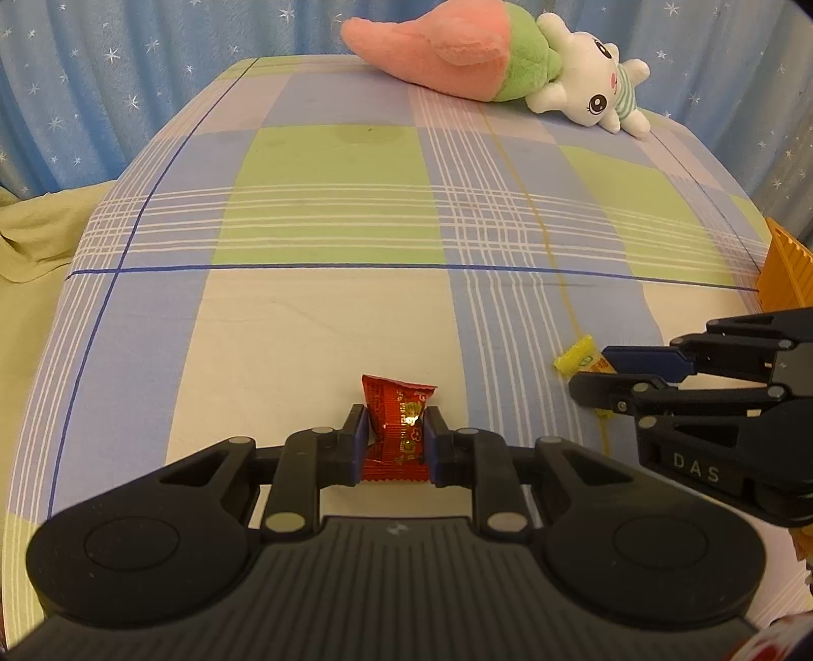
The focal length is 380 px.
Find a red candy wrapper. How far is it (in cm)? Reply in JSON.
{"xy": [396, 404], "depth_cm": 15.5}
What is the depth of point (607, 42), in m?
0.47
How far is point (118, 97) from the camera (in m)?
0.49
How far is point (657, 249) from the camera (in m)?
0.26
